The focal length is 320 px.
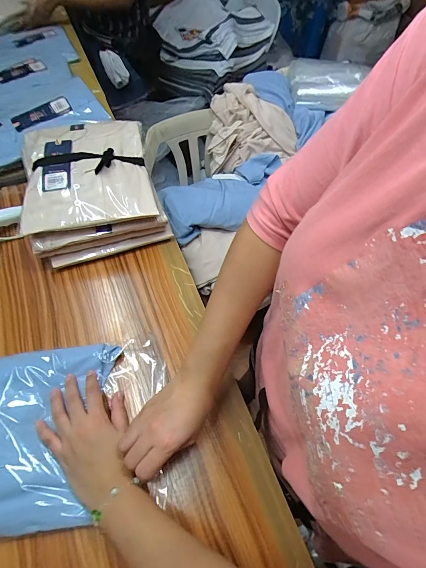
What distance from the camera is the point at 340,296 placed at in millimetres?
214

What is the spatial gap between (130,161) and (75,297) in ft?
0.84

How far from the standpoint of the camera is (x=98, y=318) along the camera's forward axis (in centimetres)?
49.7

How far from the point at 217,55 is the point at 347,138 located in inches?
58.02

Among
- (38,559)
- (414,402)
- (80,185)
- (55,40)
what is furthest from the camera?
(55,40)

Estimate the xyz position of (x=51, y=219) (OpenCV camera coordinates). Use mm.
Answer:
(-248, -99, 488)

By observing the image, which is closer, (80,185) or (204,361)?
(204,361)

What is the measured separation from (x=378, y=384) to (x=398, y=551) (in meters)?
0.07

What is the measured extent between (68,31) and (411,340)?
1.33 meters

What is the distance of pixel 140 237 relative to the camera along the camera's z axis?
0.56 m

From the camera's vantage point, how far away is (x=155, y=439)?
0.34 metres

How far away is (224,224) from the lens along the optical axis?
0.86 meters

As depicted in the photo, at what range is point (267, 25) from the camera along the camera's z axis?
61.31 inches

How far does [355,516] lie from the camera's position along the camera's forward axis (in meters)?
0.17

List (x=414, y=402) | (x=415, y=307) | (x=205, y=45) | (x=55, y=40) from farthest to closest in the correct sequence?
1. (x=205, y=45)
2. (x=55, y=40)
3. (x=415, y=307)
4. (x=414, y=402)

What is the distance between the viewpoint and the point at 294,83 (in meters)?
1.07

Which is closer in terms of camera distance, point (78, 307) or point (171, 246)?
point (78, 307)

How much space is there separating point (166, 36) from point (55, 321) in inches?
64.38

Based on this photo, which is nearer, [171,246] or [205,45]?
[171,246]

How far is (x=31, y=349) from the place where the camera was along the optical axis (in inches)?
18.17

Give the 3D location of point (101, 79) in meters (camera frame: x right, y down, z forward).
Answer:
(-0.403, -0.741, 1.153)

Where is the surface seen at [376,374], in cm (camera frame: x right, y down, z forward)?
(9.3, 5.1, 18.0)

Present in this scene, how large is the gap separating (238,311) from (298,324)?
0.13 metres
